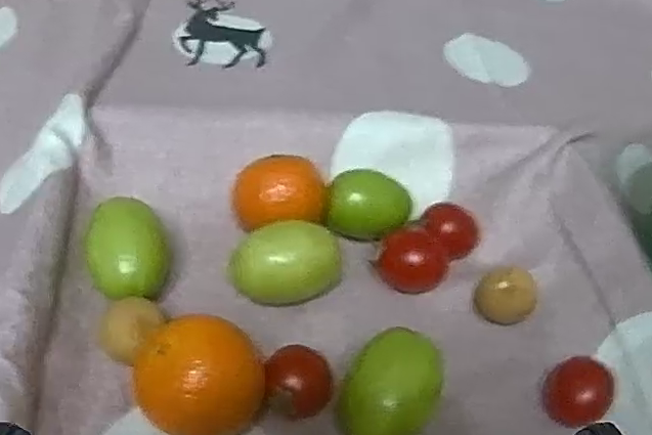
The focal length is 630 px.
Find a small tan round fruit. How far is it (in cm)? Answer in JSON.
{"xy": [506, 295], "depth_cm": 27.1}
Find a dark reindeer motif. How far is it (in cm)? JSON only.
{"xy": [205, 27], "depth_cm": 43.5}
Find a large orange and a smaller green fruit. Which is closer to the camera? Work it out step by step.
Large orange: pixel (199, 374), depth ≈ 20.4 cm
Smaller green fruit: pixel (370, 203), depth ≈ 29.5 cm
Depths: 20.4 < 29.5
Closer to the camera: large orange
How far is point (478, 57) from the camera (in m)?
0.454
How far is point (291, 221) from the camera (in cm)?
26.9
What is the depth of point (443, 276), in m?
0.286
